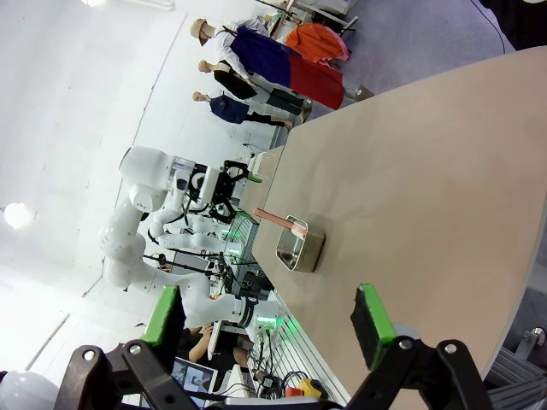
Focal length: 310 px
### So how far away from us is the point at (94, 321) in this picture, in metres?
3.515 metres

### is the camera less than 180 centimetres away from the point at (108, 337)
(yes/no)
no

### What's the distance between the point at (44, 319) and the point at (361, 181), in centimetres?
419.8 centimetres

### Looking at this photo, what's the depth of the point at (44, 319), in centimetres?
300.5 centimetres

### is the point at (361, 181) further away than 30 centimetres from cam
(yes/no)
yes

